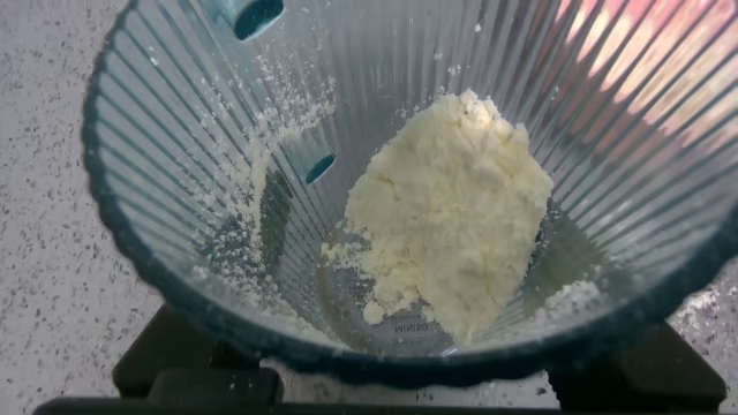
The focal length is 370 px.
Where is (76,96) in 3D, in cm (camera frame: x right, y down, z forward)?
(-18.4, -7.1, 23.8)

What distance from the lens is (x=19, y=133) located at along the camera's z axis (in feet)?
0.774

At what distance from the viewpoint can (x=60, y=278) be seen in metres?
0.203

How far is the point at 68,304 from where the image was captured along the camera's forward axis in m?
0.198

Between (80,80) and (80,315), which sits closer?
(80,315)

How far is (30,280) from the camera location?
206mm

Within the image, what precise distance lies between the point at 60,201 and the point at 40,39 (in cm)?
12.7

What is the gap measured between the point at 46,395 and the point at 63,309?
4.2cm

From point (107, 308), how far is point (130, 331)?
1.9cm

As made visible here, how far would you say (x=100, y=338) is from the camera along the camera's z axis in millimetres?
190

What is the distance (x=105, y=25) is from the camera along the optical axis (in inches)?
9.88

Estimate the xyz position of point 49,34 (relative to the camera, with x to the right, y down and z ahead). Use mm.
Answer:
(-217, -120, 256)

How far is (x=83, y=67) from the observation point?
24.3 cm

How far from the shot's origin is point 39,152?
0.751 ft

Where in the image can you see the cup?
(173, 183)
